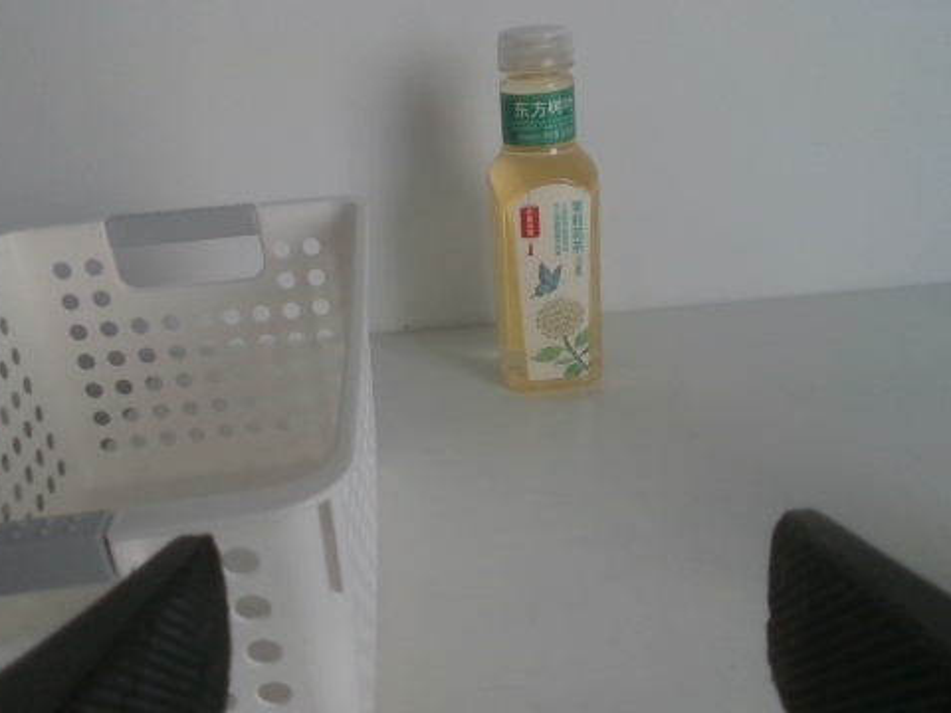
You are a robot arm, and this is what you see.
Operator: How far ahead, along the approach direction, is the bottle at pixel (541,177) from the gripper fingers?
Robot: approximately 38.7 cm
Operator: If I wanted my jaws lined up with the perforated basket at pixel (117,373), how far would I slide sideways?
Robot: 19.1 cm left
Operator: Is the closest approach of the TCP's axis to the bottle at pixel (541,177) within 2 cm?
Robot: no
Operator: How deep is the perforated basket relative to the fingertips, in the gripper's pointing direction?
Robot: approximately 33.6 cm
